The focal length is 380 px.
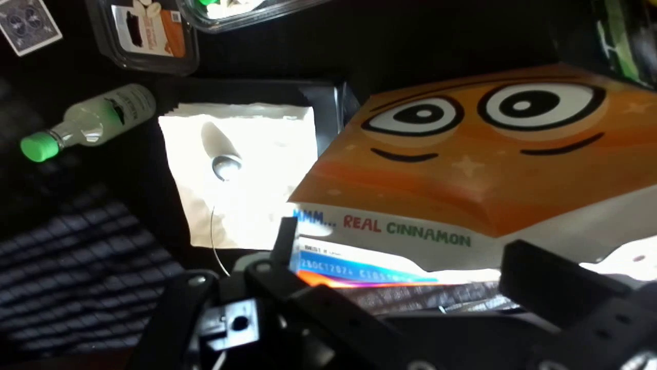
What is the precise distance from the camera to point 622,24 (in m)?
0.307

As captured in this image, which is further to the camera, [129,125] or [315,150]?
[129,125]

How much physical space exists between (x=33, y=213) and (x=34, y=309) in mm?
276

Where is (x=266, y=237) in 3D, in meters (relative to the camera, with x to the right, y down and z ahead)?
(-0.078, 0.059, 0.451)

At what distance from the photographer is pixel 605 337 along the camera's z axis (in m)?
0.080

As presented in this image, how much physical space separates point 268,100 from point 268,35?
0.073 meters

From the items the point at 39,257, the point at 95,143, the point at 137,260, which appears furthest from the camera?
the point at 39,257

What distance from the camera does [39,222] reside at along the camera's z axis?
2.162ft

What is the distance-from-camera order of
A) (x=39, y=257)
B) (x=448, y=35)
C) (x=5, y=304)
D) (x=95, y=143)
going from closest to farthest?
(x=448, y=35) → (x=95, y=143) → (x=39, y=257) → (x=5, y=304)

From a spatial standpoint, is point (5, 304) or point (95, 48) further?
point (5, 304)

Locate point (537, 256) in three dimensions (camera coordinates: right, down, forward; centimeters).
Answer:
(7.1, 2.4, 13.1)

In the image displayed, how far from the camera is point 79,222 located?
0.636 m

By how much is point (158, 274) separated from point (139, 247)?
59mm

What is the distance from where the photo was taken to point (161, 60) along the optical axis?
18.19 inches

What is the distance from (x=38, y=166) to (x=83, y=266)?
20.0cm

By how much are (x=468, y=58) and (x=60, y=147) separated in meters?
0.427

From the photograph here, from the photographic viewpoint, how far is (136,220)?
1.985ft

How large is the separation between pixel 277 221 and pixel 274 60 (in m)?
0.186

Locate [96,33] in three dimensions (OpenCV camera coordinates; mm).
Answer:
(-288, -190, 462)

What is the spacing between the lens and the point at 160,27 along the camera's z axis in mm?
441

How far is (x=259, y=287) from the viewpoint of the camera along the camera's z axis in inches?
4.22

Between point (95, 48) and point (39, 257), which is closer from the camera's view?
point (95, 48)

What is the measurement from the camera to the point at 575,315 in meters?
0.087
